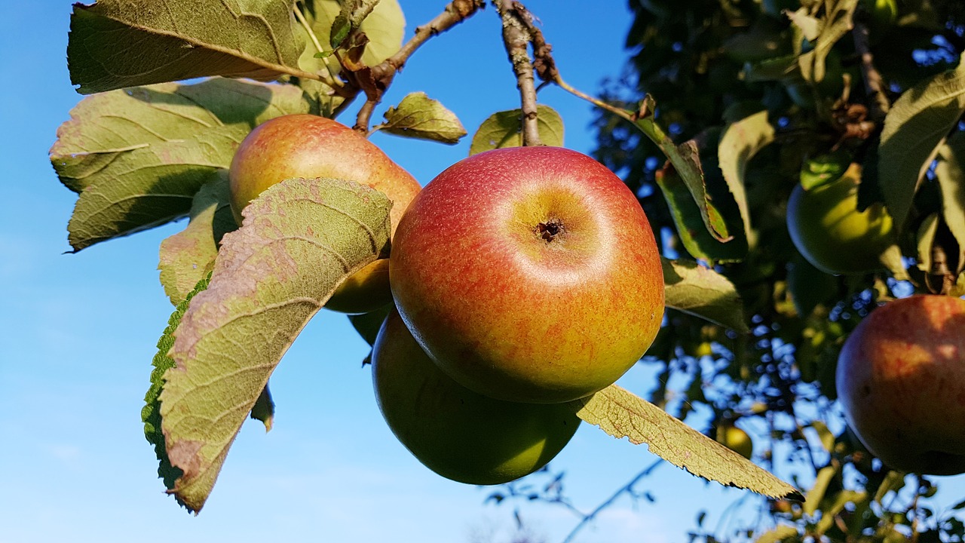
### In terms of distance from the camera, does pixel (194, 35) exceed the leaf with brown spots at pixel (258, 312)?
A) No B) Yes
B

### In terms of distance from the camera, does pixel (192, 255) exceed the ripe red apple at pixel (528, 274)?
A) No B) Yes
B

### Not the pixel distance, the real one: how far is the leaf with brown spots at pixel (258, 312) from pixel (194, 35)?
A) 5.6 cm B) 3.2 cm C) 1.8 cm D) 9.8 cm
D

